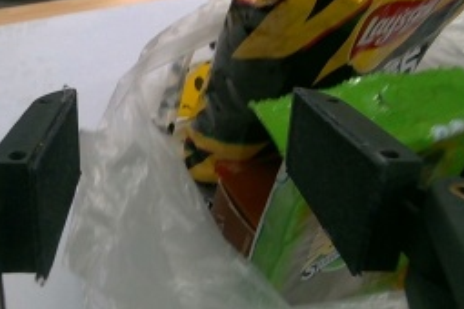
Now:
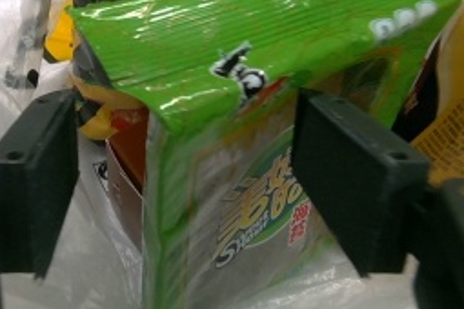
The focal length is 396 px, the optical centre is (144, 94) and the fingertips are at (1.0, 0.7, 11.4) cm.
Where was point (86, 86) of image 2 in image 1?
[201, 138]
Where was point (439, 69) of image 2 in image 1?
out of view
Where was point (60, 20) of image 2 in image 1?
[186, 90]
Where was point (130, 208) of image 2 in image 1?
[233, 233]
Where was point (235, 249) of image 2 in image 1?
[315, 269]
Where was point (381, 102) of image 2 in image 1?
[437, 177]
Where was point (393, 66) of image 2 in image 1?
[448, 155]
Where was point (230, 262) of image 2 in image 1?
[310, 278]
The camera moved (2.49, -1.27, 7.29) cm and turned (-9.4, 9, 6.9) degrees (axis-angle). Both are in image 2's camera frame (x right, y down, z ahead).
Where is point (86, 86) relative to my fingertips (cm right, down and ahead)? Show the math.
Same point in image 1: (201, 138)
Lens distortion: small
With the camera's turn undone = (201, 138) rotated by (9.4, -9, -6.9) degrees = (139, 69)
Disparity in x = 139 − 86 = 53 px
Pixels from centre = 139 − 144 = -5 px
Depth = (focal length × move right − pixels from centre × move ahead) ÷ disparity = (396 × 2.49 − (-5) × 7.29) ÷ 53 = (986.04 − (-36.45)) ÷ 53 = 1022.49 ÷ 53 = 19.3 cm
Right of the camera = (x − centre x) × depth ÷ focal length = (86 − 144) × 19.3 ÷ 396 = -2.8 cm
Down from the camera = (y − centre y) × depth ÷ focal length = (86 − 94) × 19.3 ÷ 396 = -0.4 cm
From the fingertips = (right, down, depth) − fingertips = (-2.8, -0.4, 19.3) − (1.0, 0.7, 11.4) = (-3.8, -1.1, 7.9) cm
If I closed now, would that point be between the fingertips? no
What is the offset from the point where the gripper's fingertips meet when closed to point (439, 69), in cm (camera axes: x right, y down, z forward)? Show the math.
Same point in image 1: out of view, so can't triangulate
Depth by eye ≈ 12.6 cm
Right of the camera = (x − centre x) × depth ÷ focal length = (439 − 144) × 12.6 ÷ 396 = 9.4 cm
Down from the camera = (y − centre y) × depth ÷ focal length = (69 − 94) × 12.6 ÷ 396 = -0.8 cm
From the fingertips = (right, down, depth) − fingertips = (9.4, -0.8, 12.6) − (1.0, 0.7, 11.4) = (8.4, -1.5, 1.2) cm
If I closed now, would that point be between the fingertips? no
